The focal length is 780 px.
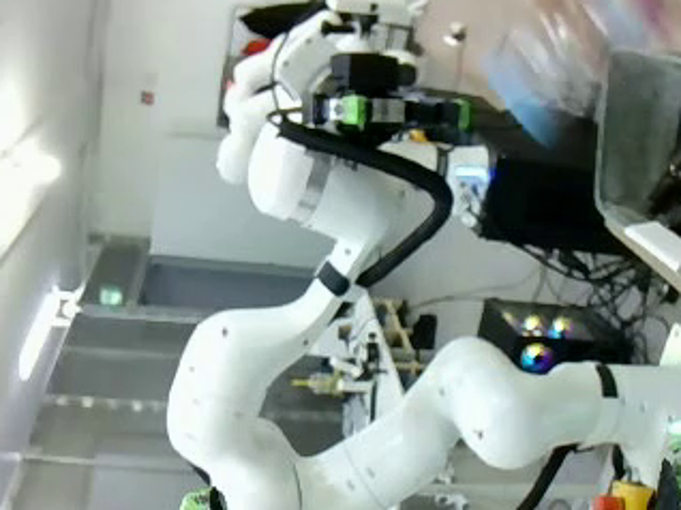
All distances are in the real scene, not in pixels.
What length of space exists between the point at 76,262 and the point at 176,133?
1264 mm

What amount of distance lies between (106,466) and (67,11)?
282.7 centimetres

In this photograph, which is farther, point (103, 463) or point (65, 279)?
point (65, 279)

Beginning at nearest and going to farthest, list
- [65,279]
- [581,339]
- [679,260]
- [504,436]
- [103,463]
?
[679,260] → [504,436] → [581,339] → [103,463] → [65,279]

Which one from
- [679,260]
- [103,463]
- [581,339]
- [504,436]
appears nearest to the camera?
[679,260]

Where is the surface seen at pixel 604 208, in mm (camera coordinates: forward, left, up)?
(964, -338, 62)

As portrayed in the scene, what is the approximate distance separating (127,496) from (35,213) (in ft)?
5.896

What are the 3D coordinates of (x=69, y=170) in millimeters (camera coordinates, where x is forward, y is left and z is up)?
(5303, 1922, 612)

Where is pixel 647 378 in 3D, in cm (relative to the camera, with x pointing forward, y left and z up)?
(100.8, -42.2, -16.7)

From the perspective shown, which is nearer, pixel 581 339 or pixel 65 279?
pixel 581 339

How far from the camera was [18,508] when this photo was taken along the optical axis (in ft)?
11.811

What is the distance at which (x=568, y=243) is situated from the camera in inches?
80.73

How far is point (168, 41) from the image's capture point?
19.044 feet

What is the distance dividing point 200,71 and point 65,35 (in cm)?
136.8

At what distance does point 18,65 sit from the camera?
3851mm

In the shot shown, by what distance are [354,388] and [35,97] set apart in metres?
2.725

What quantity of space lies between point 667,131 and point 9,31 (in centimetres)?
357.8

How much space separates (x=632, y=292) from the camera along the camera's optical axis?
102.97 inches

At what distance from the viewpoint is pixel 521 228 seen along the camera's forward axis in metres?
2.025

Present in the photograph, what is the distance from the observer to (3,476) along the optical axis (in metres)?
3.710

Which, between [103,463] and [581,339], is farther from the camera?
[103,463]

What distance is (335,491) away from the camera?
93.1 cm

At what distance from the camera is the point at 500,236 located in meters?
2.024
